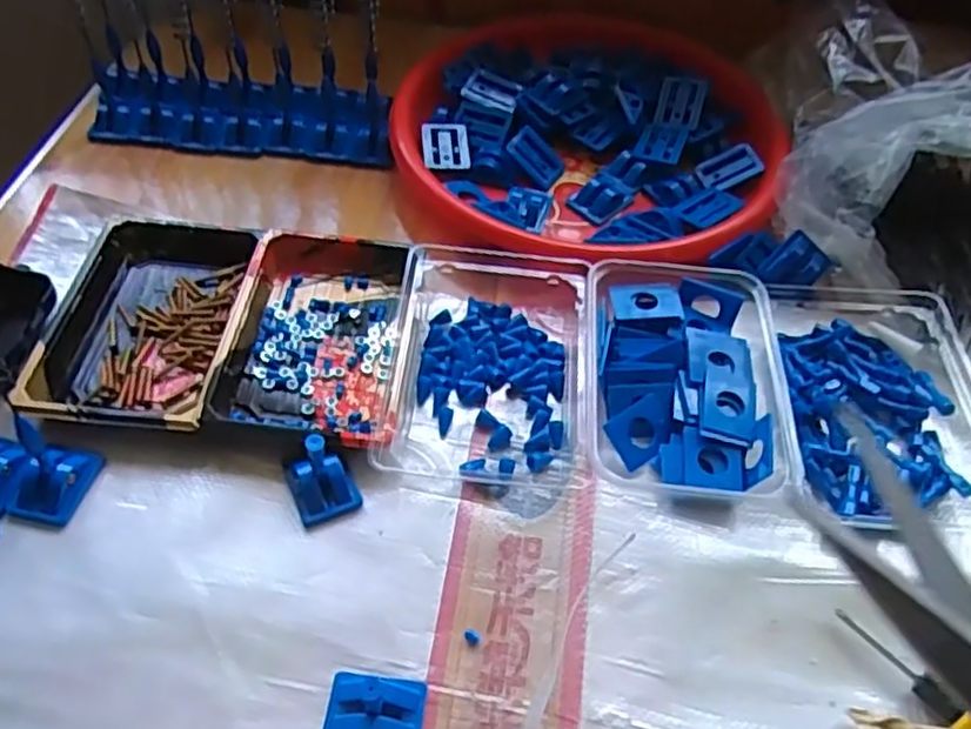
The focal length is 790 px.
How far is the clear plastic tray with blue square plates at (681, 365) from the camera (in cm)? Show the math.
Edge pixels: (688, 265), (688, 496)
Actual size ≈ 13.8 cm
Size in pixels = 496 − 265 = 231 px
Distance = focal length × actual size ÷ size in pixels = 790 × 13.8 ÷ 231 = 47.2 cm
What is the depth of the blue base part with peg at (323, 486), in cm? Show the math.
Edge pixels: (307, 435), (338, 517)
Actual size ≈ 4.7 cm
Size in pixels = √((338 − 307)² + (517 − 435)²) = 88 px
Distance = focal length × actual size ÷ size in pixels = 790 × 4.7 ÷ 88 = 42.2 cm
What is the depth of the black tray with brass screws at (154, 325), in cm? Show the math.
Edge pixels: (14, 408), (268, 239)
Actual size ≈ 19.1 cm
Size in pixels = √((268 − 14)² + (408 − 239)²) = 305 px
Distance = focal length × actual size ÷ size in pixels = 790 × 19.1 ÷ 305 = 49.5 cm
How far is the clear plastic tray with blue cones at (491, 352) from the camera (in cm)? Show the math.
Edge pixels: (478, 250), (478, 482)
Actual size ≈ 14.3 cm
Size in pixels = 482 − 250 = 232 px
Distance = focal length × actual size ÷ size in pixels = 790 × 14.3 ÷ 232 = 48.7 cm
